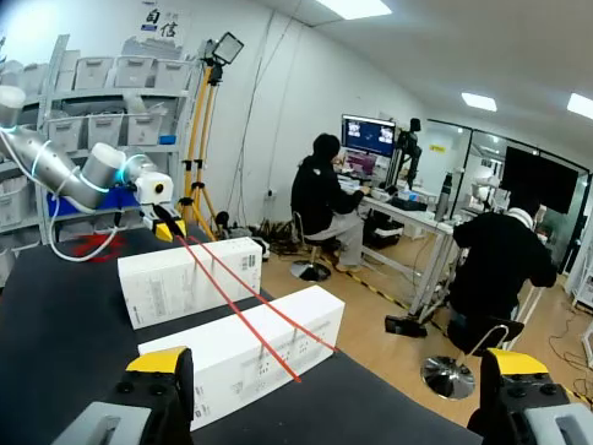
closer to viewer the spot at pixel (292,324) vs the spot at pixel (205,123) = spot at pixel (292,324)
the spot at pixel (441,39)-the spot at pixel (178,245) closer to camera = spot at pixel (178,245)
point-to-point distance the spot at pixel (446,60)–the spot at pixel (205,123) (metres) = 2.95
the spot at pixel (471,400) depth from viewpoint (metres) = 0.95
